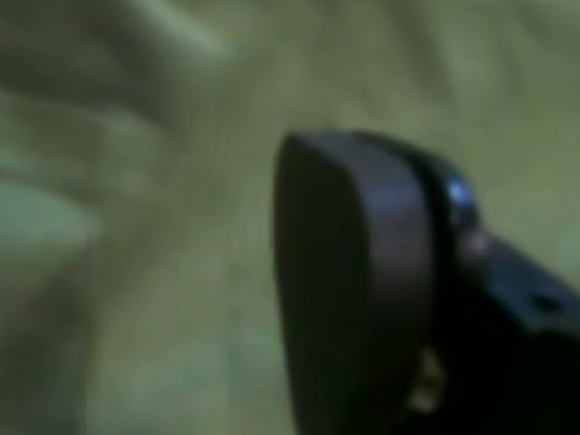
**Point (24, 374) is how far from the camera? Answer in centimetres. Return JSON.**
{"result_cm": 15.6}

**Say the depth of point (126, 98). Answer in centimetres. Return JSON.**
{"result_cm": 16.8}

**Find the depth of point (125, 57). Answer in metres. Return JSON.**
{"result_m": 0.166}

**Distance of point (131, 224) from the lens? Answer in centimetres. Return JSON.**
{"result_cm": 16.9}

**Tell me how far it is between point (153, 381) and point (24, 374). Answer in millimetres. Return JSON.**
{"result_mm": 29}

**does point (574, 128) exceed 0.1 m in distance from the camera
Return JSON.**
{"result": true}

